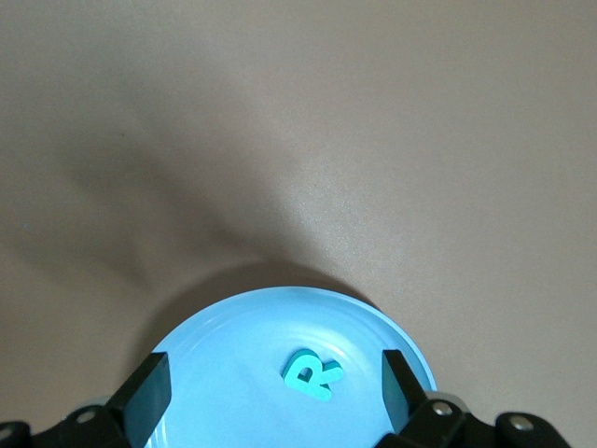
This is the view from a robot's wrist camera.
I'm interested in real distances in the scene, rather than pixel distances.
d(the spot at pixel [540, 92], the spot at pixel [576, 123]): 34 mm.
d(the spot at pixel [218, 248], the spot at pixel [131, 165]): 70 mm.
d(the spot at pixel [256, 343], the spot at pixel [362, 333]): 68 mm.
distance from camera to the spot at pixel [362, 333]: 232 mm.
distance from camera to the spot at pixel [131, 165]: 209 mm.
